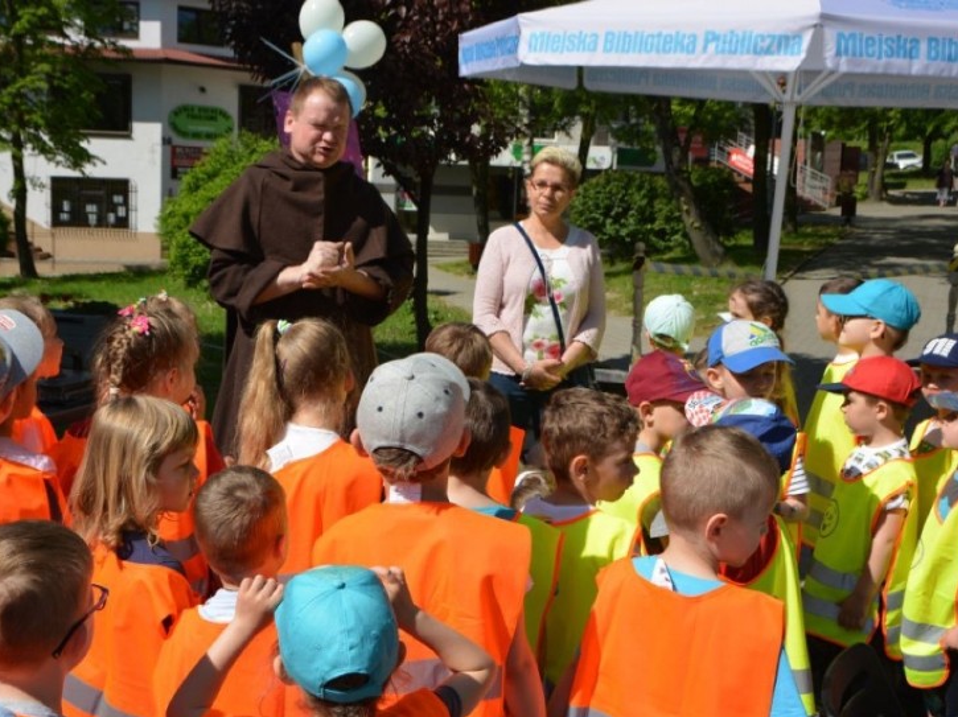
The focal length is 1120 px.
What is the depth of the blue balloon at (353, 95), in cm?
496.1
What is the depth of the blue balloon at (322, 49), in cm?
507.0
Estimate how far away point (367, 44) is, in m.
5.516
